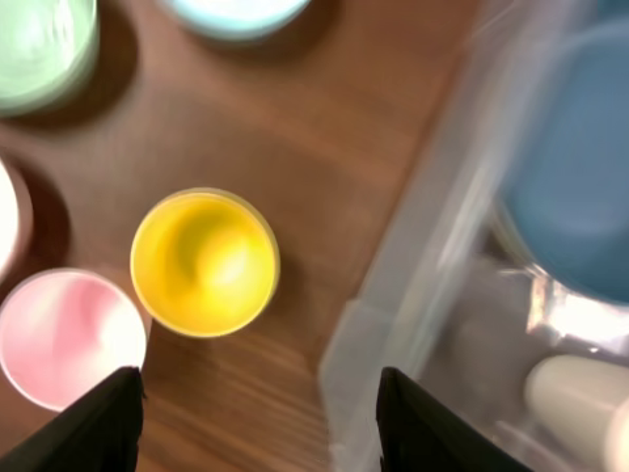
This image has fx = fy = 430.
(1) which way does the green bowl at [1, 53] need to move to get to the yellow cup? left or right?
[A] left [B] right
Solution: B
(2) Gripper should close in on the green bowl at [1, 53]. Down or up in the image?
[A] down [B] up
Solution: B
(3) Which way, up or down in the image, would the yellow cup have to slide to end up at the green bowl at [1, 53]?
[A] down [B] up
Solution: B
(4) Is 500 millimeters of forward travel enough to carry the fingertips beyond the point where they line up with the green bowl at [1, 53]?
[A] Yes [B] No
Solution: A
